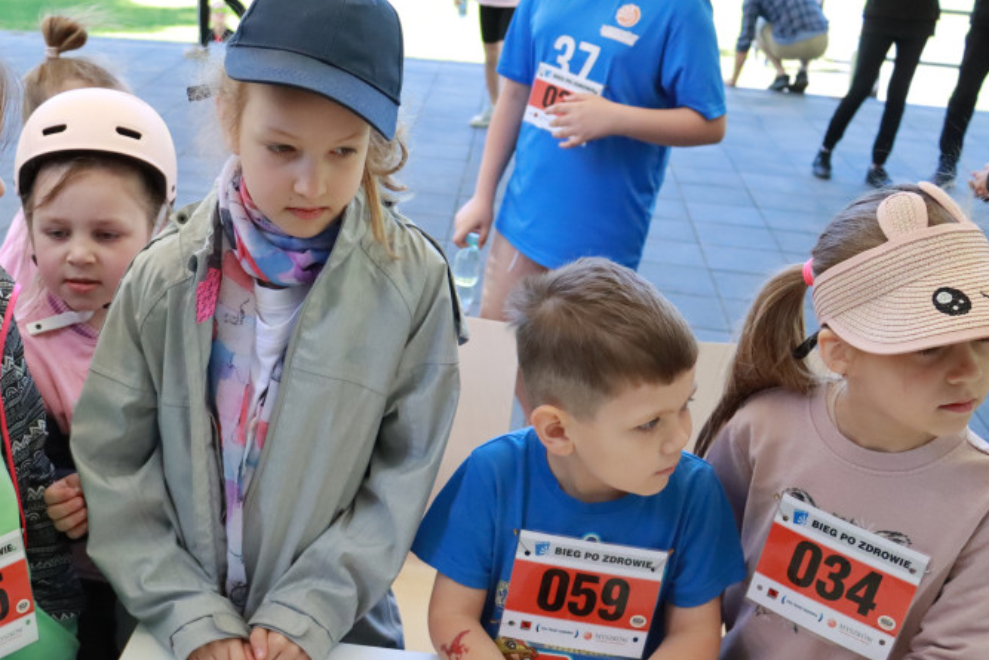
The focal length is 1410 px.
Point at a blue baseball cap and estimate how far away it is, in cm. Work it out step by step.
Pixel: (323, 43)
Edges: (248, 11), (401, 77)
Size in pixels = sqrt((401 - 248)**2 + (77 - 11)**2) = 167 px
True size ~ 16.3 cm
Depth = focal length * true size / size in pixels = 1410 * 16.3 / 167 = 137.6 cm
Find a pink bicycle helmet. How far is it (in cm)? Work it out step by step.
Pixel: (95, 134)
Edges: (22, 131), (175, 143)
Size in pixels = sqrt((175 - 22)**2 + (143 - 131)**2) = 153 px
True size ~ 19.6 cm
Depth = focal length * true size / size in pixels = 1410 * 19.6 / 153 = 180.6 cm
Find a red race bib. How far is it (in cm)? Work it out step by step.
Pixel: (837, 580)
Edges: (767, 540), (906, 617)
Size in pixels = sqrt((906 - 767)**2 + (617 - 540)**2) = 159 px
True size ~ 16.7 cm
Depth = focal length * true size / size in pixels = 1410 * 16.7 / 159 = 148.1 cm
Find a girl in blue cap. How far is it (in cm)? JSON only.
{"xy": [278, 364], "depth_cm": 152.7}
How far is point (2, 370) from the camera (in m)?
1.535
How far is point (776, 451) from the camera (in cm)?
156.7
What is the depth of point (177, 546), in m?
1.553
